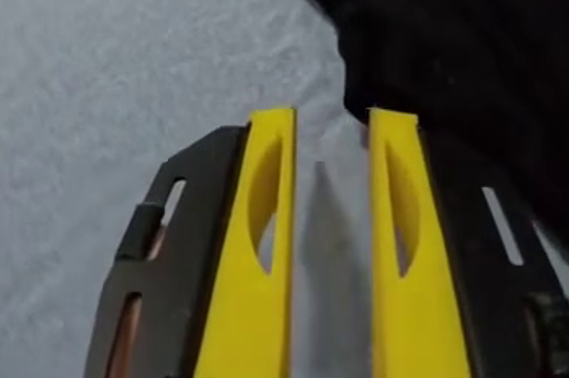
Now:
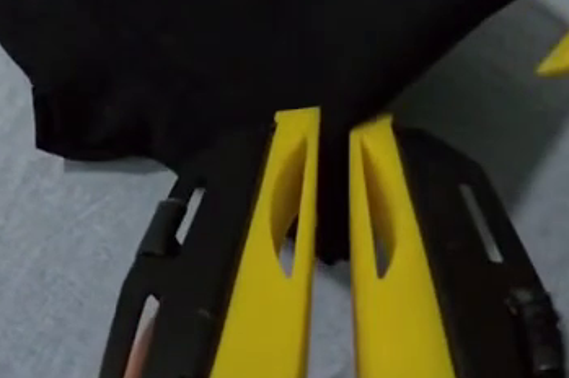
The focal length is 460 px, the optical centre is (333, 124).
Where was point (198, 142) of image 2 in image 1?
[565, 168]
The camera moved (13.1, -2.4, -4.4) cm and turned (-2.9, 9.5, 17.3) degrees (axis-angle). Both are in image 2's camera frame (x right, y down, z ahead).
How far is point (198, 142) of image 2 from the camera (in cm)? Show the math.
In image 1: (565, 168)
Lens distortion: too large to triangulate
Estimated depth ≈ 22.5 cm
